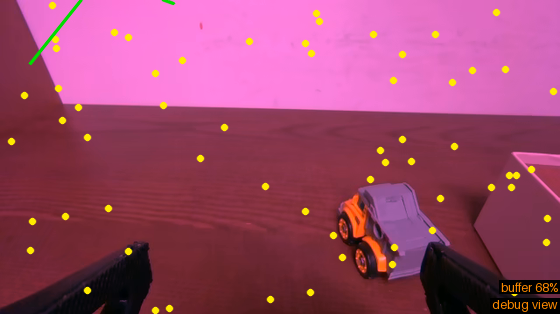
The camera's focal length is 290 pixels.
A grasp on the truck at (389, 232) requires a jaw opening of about 7.7 centimetres.
